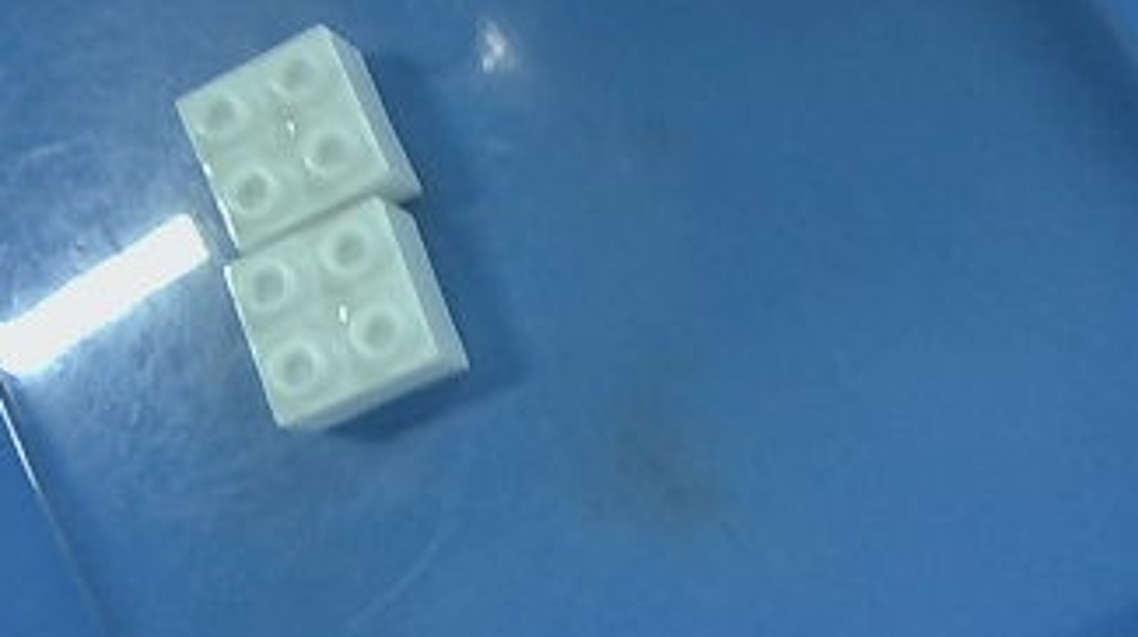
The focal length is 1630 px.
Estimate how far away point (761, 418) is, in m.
0.29
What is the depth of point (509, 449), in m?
0.30
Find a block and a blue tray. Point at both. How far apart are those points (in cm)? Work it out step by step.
Block: pixel (337, 302), depth ≈ 28.8 cm
Blue tray: pixel (1024, 407), depth ≈ 28.3 cm
Gap across the image ≈ 12.1 cm
Depth gap = 28.8 - 28.3 = 0.5 cm
Straight-line distance = √(gap across the image² + depth gap²) = √(12.1² + 0.5²) = 12.1 cm
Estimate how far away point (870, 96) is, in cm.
29.8
